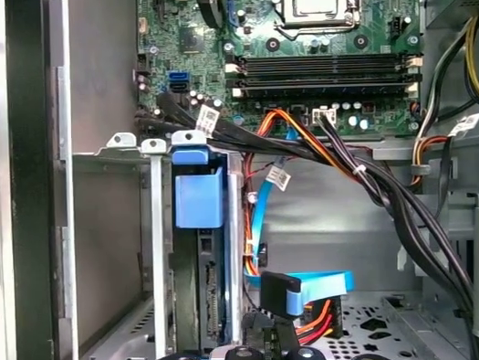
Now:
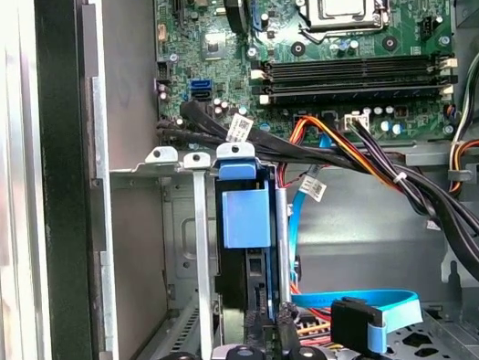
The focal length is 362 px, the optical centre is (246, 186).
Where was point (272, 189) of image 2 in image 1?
[224, 175]
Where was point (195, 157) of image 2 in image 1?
[152, 143]
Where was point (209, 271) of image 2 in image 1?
[163, 249]
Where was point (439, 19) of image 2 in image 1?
[407, 20]
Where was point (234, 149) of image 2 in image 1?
[187, 136]
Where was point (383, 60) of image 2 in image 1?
[353, 58]
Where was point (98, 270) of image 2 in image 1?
[60, 244]
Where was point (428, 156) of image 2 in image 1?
[394, 151]
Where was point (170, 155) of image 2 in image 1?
[129, 141]
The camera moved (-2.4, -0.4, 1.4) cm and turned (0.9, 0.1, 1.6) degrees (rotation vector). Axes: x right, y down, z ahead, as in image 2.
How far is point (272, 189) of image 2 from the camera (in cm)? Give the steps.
In image 1: (224, 175)
Lens distortion: small
Corrected for the turn = (224, 175) rotated by (-0.9, -0.1, -1.6) degrees = (223, 181)
Parallax in x = 223 - 272 = -49 px
Pixels from centre = 223 - 246 = -23 px
Depth = (focal length * move right - pixels from centre * move ahead) / parallax = (362 * (-2.4) - (-23) * 1.4) / (-49) = (-868.8 - (-32.2)) / (-49) = -836.6 / (-49) = 17.1 cm
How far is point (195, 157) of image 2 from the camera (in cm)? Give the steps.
In image 1: (152, 143)
Lens distortion: small
Corrected for the turn = (152, 143) rotated by (-0.9, -0.1, -1.6) degrees = (150, 151)
Parallax in x = 150 - 195 = -45 px
Pixels from centre = 150 - 246 = -96 px
Depth = (focal length * move right - pixels from centre * move ahead) / parallax = (362 * (-2.4) - (-96) * 1.4) / (-45) = (-868.8 - (-134.4)) / (-45) = -734.4 / (-45) = 16.3 cm
